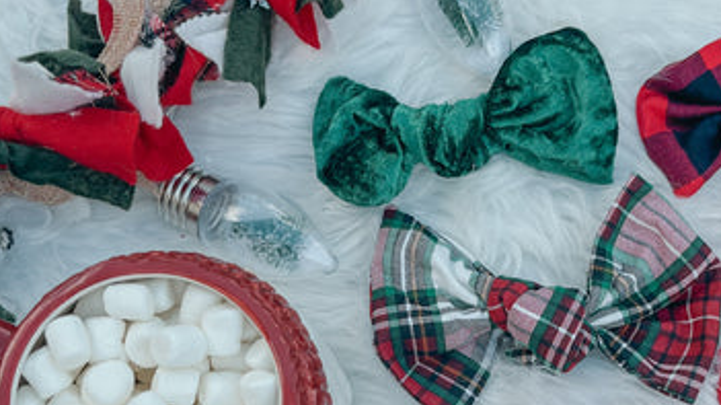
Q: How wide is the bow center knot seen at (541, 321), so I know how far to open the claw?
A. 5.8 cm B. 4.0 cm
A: B
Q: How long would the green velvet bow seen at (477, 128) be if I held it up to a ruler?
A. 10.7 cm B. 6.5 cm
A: A
